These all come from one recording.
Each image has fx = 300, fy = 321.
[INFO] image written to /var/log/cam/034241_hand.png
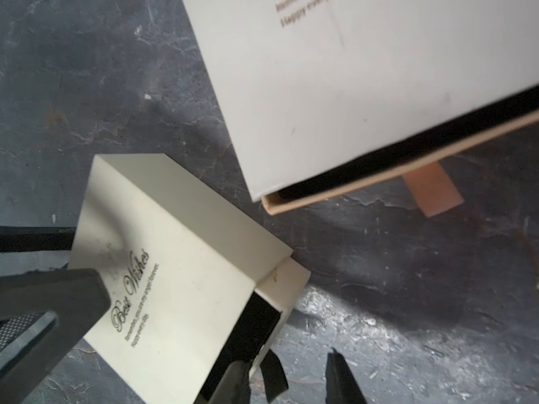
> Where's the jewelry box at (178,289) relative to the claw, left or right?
Left.
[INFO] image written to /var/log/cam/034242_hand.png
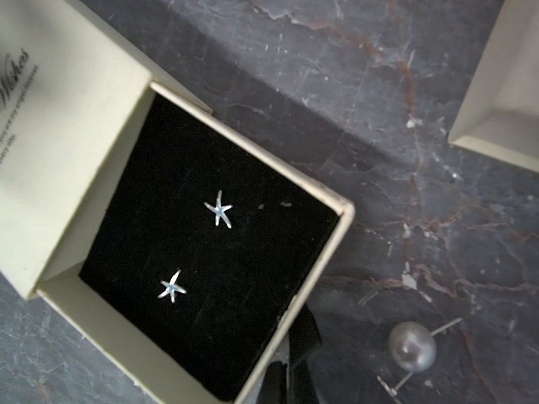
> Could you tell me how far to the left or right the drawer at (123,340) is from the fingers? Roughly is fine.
6 cm left.
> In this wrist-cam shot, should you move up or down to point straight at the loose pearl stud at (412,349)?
Up.
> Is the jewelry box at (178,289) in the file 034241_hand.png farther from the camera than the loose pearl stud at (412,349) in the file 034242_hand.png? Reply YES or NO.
YES.
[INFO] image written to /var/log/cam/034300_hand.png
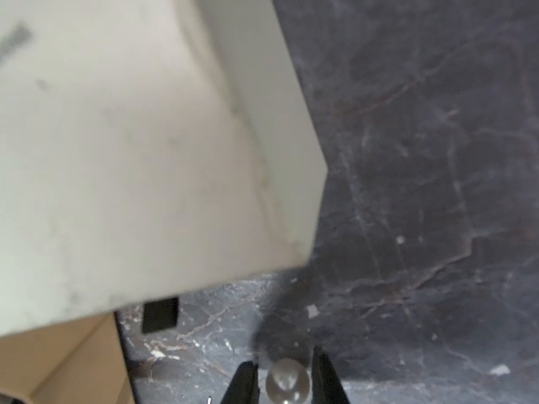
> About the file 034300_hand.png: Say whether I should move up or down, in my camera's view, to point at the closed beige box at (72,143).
Up.
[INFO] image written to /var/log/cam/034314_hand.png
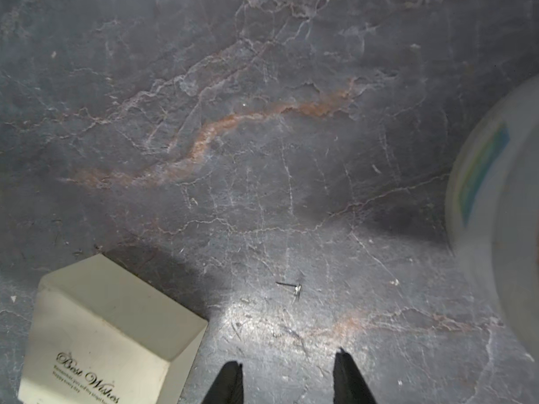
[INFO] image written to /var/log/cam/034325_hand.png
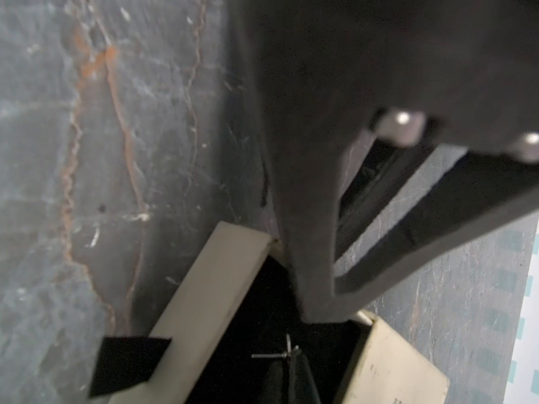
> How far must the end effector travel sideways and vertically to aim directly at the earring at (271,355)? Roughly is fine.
0 cm left, 1 cm up.
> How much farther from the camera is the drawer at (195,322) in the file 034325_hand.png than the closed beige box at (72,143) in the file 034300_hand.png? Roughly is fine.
4 cm.
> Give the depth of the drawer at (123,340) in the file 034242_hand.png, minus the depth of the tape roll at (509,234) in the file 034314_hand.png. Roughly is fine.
3 cm.
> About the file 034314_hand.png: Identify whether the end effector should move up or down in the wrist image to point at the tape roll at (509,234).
Up.
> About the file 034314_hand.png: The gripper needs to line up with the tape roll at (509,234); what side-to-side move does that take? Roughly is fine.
6 cm right.
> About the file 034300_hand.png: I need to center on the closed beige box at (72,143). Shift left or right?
Left.
